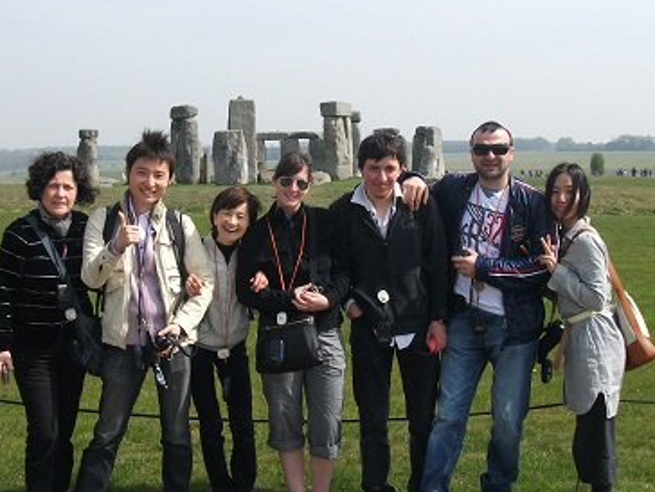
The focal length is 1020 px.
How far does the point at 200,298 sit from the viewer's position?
6.14 m

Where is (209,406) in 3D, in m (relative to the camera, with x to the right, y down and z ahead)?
(-0.74, 1.00, 6.38)

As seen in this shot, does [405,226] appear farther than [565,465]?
No

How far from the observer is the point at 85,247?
19.5 feet

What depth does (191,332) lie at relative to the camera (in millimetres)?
6095

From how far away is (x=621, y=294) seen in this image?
19.8 ft

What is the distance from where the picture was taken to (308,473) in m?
7.21

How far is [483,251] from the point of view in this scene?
20.4 ft

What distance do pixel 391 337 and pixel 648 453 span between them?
2632 millimetres

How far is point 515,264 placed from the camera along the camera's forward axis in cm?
607

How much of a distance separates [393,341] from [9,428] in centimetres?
391

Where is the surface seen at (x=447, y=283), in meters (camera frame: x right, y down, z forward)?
(0.73, 0.23, 6.22)

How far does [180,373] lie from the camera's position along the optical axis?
6146 mm

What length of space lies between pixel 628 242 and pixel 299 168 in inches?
665

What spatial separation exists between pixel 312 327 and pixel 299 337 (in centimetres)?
10

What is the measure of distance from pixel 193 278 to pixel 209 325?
34 centimetres

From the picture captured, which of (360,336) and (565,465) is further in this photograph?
(565,465)

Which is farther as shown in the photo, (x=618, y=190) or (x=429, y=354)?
(x=618, y=190)

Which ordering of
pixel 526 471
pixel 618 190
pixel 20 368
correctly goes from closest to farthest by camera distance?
1. pixel 20 368
2. pixel 526 471
3. pixel 618 190

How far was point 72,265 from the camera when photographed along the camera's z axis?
6.09 metres

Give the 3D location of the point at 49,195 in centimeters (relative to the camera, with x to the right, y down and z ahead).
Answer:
(-166, -30, 610)

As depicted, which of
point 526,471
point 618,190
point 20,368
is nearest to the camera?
point 20,368

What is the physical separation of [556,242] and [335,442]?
5.89 ft
